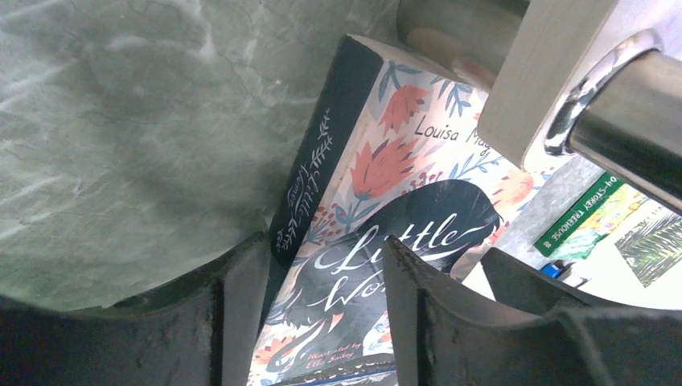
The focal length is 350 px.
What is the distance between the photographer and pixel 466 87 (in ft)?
0.384

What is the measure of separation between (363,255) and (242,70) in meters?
0.095

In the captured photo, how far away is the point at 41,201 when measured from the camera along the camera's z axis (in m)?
0.095

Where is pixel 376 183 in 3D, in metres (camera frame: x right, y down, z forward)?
(0.014, -0.004, 0.130)

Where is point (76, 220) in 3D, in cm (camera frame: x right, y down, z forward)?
(-8.0, 0.8, 10.4)

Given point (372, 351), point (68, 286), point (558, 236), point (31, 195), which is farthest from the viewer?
point (558, 236)

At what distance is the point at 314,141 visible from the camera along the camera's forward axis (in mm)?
124

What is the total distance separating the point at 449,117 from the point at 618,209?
44.1 centimetres

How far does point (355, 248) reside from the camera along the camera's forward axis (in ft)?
0.500

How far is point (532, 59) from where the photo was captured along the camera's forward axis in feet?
0.234

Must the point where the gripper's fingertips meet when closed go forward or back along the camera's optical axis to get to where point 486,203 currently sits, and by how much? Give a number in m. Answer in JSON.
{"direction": "forward", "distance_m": 0.026}

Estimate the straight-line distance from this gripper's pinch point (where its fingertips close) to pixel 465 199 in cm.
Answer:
6.9

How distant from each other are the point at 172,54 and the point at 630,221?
0.604 m

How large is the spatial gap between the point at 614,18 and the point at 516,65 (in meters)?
0.018

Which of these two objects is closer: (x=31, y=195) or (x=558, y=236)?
(x=31, y=195)

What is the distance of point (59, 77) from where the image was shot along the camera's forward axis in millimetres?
79

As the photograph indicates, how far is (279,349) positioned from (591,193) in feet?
1.296

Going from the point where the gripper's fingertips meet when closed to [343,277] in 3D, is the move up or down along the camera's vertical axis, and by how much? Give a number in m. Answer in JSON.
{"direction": "down", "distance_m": 0.022}

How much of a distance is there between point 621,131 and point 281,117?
9.2cm

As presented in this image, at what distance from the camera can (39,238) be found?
10.2 centimetres

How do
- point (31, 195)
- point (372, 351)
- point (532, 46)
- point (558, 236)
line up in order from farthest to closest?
point (558, 236) > point (372, 351) > point (31, 195) > point (532, 46)

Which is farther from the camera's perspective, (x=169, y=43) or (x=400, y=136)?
(x=400, y=136)

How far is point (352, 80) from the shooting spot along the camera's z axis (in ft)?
0.351

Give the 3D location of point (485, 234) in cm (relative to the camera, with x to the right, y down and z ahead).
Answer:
(8.3, 2.2, 19.7)

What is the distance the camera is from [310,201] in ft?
0.422

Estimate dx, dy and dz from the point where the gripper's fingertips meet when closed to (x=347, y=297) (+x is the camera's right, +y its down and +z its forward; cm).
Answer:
(1.0, 3.5, 2.9)
